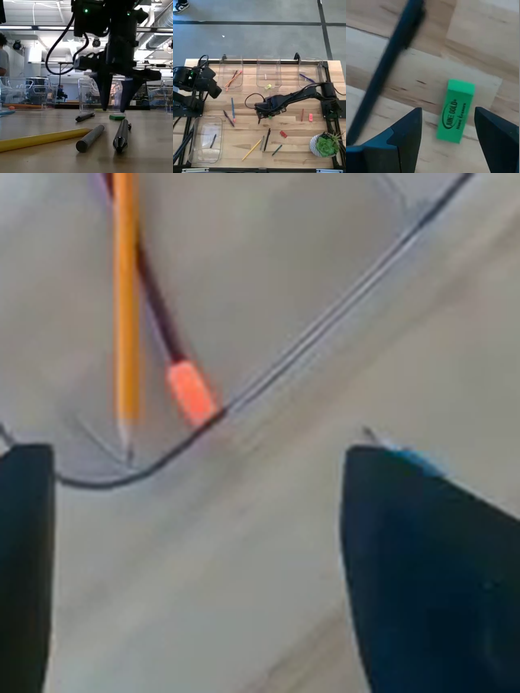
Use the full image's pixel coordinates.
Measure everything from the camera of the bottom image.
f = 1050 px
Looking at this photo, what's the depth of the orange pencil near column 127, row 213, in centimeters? 38.3 centimeters.
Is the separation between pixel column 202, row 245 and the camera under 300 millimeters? No.
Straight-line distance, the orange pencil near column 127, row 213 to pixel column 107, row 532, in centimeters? 11.8 centimeters.
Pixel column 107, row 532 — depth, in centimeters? 37.8 centimeters.
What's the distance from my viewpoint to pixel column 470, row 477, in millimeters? 375 millimeters.
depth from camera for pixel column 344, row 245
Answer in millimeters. 389 millimeters.
